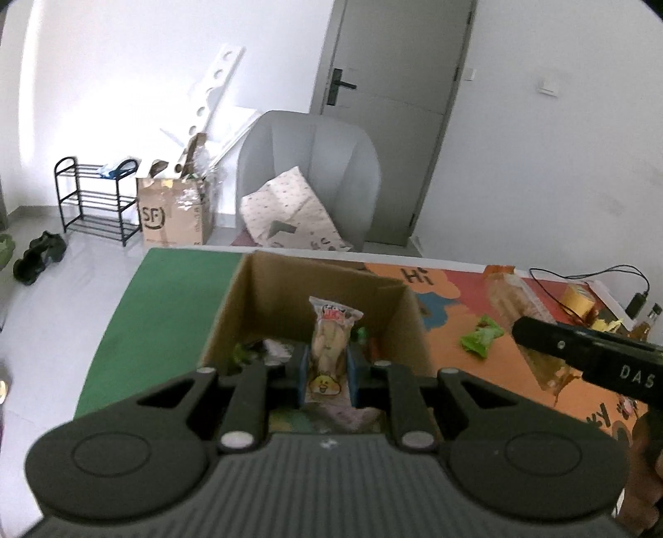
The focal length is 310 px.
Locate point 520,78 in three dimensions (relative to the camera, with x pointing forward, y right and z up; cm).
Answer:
(105.2, 94.0, 97.5)

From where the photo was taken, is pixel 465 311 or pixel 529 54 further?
pixel 529 54

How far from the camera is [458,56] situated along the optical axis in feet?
4.81

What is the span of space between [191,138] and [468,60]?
1721 millimetres

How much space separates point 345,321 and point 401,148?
191.3 centimetres

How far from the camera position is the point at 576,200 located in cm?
84.6

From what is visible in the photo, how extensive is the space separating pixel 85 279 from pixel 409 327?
1.73 m

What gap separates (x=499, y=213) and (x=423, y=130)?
0.81 m

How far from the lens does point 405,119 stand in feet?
5.60

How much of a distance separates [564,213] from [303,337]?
45.15 inches

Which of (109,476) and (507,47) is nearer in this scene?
(109,476)

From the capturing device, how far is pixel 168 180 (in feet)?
4.66

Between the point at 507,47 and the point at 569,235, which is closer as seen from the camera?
the point at 569,235

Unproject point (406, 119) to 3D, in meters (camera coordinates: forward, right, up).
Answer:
(1.709, 0.488, 0.984)

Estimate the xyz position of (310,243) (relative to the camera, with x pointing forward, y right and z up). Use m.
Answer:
(0.916, -0.051, 0.100)

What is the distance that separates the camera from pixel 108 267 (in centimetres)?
141.1

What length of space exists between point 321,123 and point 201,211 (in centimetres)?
90.2

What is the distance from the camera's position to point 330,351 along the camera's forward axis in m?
0.15

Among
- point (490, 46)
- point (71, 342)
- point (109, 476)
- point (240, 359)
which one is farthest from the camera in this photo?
point (490, 46)

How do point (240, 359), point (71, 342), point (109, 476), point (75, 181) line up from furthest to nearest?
point (75, 181) > point (71, 342) > point (240, 359) > point (109, 476)

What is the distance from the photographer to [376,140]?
177.3 centimetres

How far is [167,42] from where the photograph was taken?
1.19 m

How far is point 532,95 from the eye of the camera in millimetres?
1000
